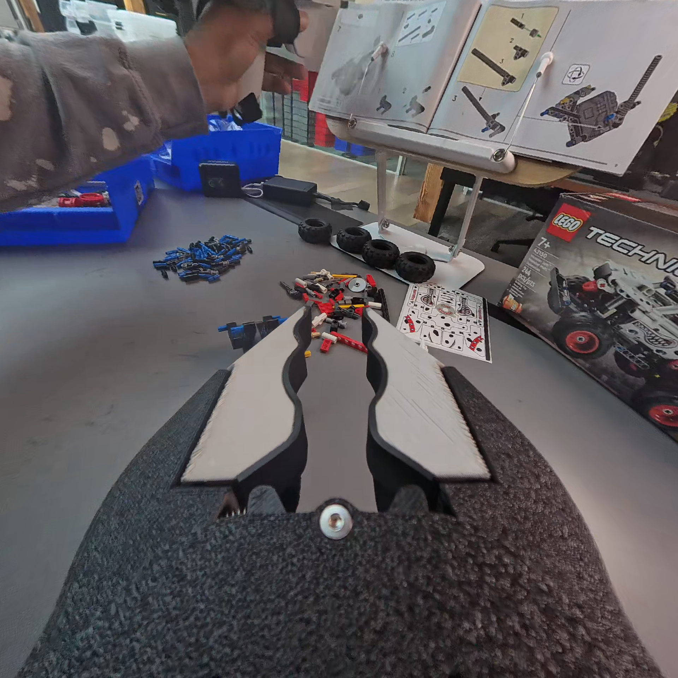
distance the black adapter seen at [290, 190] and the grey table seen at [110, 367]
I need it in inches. Approximately 19.4 in.
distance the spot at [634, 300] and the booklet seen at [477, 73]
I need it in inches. Approximately 10.9 in.
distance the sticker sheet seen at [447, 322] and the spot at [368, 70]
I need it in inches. Approximately 12.9 in.
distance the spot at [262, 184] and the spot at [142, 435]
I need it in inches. Approximately 22.0 in.
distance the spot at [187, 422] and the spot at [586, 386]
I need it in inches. Approximately 14.2 in.
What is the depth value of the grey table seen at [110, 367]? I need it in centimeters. Approximately 25.0 cm.
